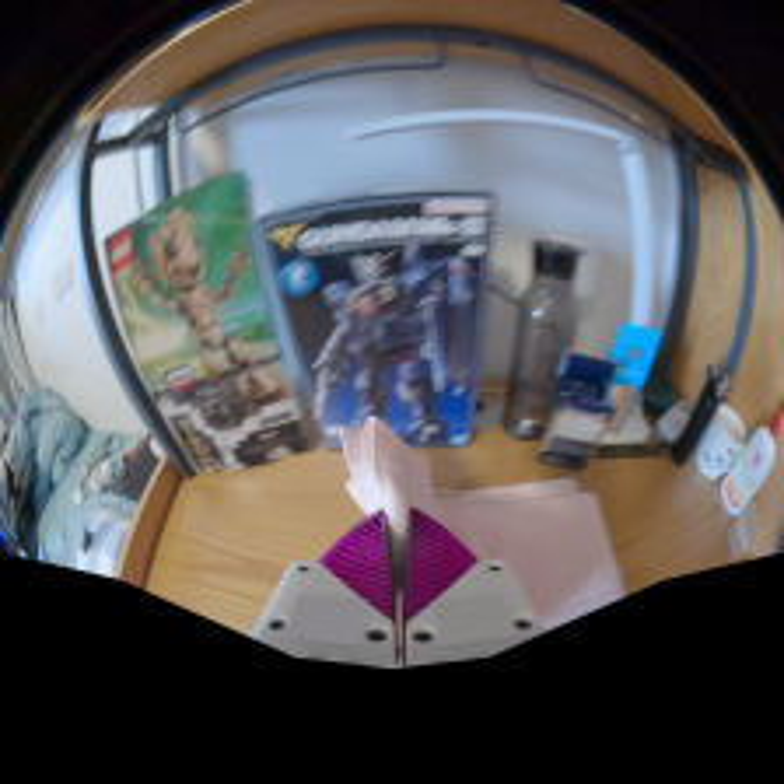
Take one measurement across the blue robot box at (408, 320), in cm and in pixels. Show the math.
Real size: about 18.8 cm
Edge pixels: (281, 320), (481, 320)
Size in pixels = 481 - 281 = 200 px
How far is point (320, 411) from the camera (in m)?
0.356
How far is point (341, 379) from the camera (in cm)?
32.4
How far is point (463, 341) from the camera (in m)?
0.289
